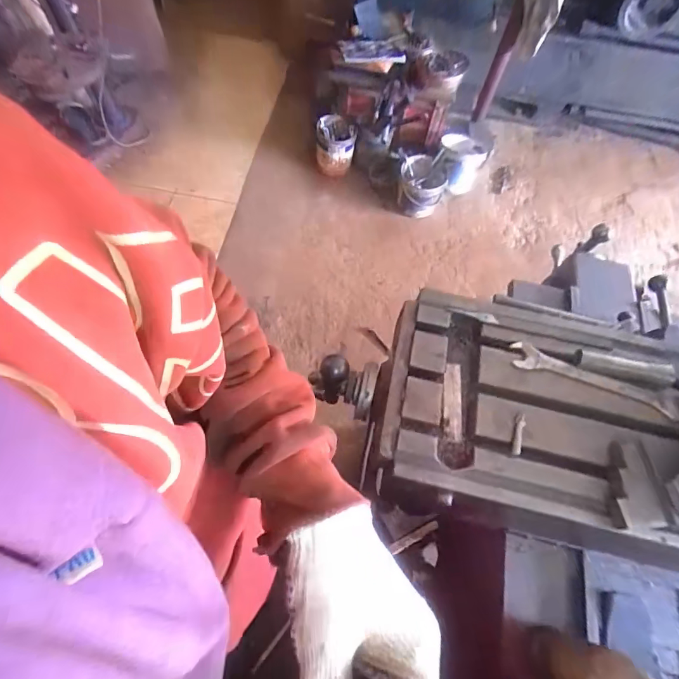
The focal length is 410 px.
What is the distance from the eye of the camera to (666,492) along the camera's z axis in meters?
0.449

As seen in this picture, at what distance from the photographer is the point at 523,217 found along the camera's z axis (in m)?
1.727

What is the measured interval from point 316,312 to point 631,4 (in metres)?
1.423

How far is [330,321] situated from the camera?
1.527 meters

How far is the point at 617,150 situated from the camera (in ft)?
5.860

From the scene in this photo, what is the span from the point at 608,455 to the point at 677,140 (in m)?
1.880

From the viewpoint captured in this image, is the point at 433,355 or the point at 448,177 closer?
the point at 433,355

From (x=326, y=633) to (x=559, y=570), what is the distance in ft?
1.623

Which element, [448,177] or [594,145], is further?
[594,145]

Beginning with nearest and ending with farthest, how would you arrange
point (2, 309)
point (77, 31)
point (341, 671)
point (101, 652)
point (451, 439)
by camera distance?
point (2, 309)
point (101, 652)
point (341, 671)
point (451, 439)
point (77, 31)

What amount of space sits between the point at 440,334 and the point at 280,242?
1.236m

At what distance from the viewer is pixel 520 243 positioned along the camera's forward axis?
1.620m

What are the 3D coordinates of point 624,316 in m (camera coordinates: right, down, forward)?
(0.487, -0.043, 0.716)

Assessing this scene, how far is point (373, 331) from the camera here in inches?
60.97

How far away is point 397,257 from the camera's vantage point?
1.640 m

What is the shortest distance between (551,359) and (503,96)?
1.639m

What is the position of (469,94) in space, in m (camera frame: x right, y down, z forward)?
(0.565, -1.069, 1.761)

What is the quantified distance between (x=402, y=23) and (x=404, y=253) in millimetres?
821

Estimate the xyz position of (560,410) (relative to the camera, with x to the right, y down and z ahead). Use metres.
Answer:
(0.259, 0.081, 0.493)

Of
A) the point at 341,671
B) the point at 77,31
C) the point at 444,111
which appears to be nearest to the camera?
the point at 341,671

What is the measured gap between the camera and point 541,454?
0.473 m

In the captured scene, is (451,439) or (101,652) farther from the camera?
(451,439)

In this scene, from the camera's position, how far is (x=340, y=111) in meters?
1.652
